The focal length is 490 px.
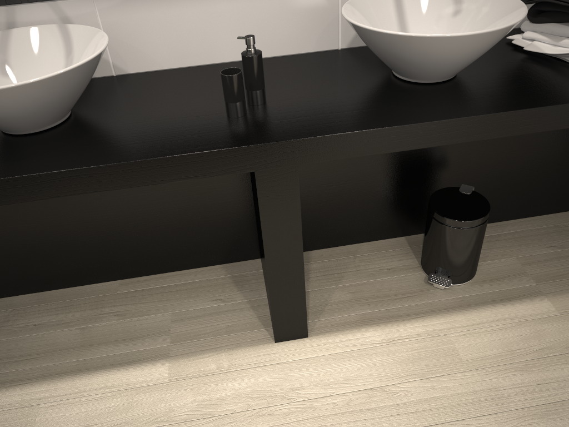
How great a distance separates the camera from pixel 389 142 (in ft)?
4.59

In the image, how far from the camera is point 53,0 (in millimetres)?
1657

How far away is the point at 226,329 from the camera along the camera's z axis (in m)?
1.90

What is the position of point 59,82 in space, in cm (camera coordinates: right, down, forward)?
(-60, -31, 132)

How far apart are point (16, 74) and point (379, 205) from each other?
4.82ft

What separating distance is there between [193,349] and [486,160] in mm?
1421

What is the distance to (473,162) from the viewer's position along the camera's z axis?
6.85ft

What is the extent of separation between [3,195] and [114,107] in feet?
1.49

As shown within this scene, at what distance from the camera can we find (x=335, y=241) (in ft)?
7.30

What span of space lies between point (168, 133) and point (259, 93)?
0.31 meters

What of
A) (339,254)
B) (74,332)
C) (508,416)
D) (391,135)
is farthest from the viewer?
(339,254)

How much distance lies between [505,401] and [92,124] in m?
1.57

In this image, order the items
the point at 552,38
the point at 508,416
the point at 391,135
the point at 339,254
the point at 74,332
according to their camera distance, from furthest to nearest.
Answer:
the point at 339,254 → the point at 74,332 → the point at 552,38 → the point at 508,416 → the point at 391,135

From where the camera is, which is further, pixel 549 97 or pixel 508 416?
pixel 508 416

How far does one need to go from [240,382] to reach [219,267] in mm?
595

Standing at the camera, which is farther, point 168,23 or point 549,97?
point 168,23

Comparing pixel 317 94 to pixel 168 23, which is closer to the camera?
pixel 317 94

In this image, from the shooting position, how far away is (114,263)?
210 cm

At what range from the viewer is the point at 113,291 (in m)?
2.11

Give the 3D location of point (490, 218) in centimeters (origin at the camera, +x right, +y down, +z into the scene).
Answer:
(96, 10, 229)

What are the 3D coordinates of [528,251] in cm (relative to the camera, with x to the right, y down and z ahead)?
(106, 24, 214)

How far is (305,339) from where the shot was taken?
184 cm

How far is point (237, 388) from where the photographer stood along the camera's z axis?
1690 mm
